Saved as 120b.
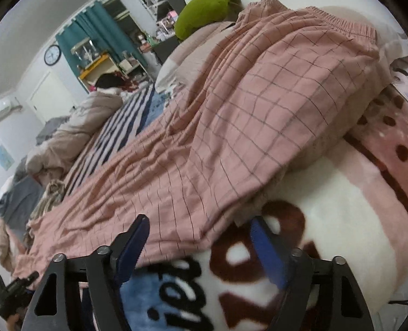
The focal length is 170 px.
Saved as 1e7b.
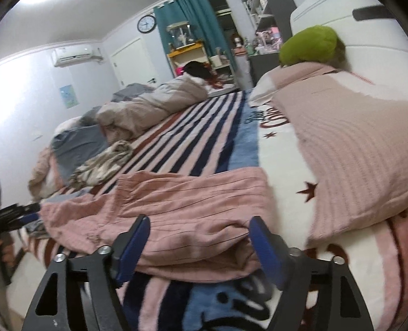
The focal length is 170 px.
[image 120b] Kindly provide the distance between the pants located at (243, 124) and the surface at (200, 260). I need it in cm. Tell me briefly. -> Looks like 11.3cm.
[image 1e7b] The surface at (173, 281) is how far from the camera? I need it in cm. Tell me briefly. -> I'd say 17.0cm.
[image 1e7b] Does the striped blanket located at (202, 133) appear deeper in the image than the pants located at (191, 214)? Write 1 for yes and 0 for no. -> 1
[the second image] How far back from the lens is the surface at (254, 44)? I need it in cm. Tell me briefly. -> Somewhere near 212.3cm.
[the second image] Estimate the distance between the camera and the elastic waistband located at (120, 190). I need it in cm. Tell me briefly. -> Somewhere near 28.8cm.
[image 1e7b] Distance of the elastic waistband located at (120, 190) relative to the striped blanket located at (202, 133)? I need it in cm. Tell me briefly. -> About 40.5cm, straight-line.
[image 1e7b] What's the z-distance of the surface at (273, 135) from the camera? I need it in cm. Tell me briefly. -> Roughly 42.7cm from the viewpoint.
